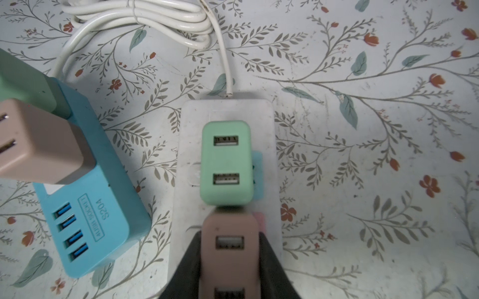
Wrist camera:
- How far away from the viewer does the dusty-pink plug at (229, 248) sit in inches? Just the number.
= 2.8
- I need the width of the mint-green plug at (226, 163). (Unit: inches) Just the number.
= 1.0
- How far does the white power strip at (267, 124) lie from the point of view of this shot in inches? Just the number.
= 5.3
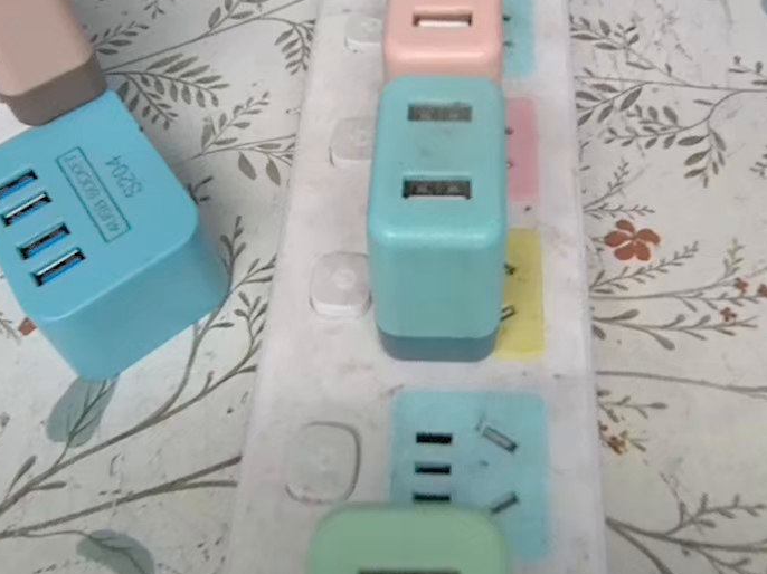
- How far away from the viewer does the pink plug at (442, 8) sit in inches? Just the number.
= 6.4
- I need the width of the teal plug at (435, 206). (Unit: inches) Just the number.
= 1.0
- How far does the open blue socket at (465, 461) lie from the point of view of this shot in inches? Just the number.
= 6.3
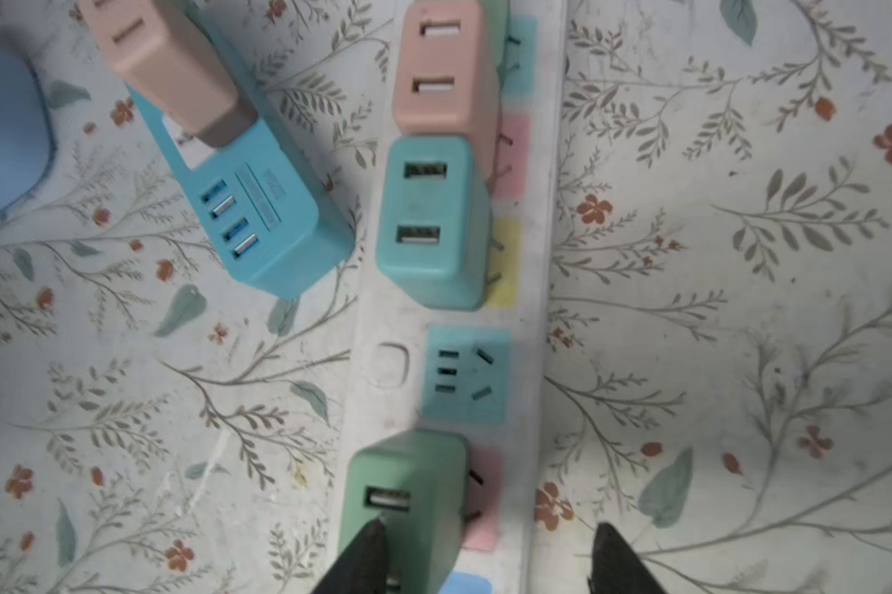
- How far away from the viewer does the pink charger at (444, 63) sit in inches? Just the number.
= 4.4
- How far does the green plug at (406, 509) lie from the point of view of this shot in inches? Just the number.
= 3.8
